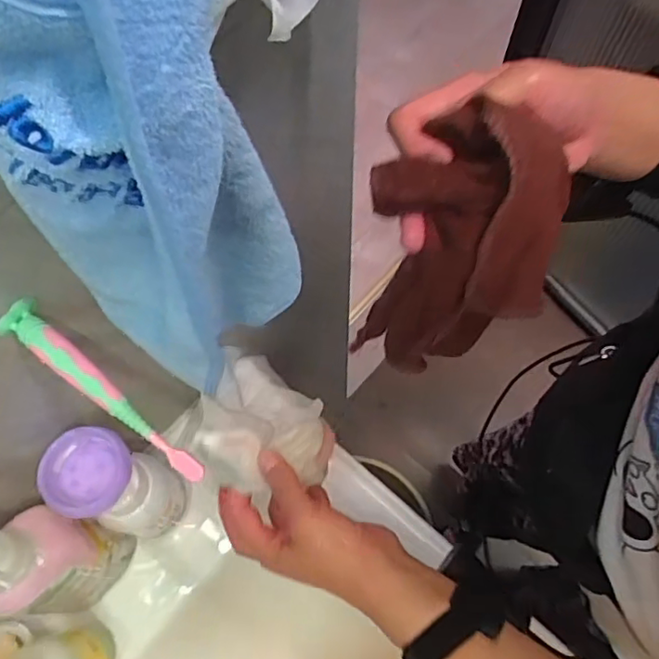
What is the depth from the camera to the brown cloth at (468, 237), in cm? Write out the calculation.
Edges: (465, 104), (463, 353)
Actual size across the view ~ 13.9 cm
Size in pixels = sqrt((465 - 463)**2 + (353 - 104)**2) = 249 px
Focal length ~ 590 px
Depth = focal length * actual size / size in pixels = 590 * 13.9 / 249 = 32.9 cm
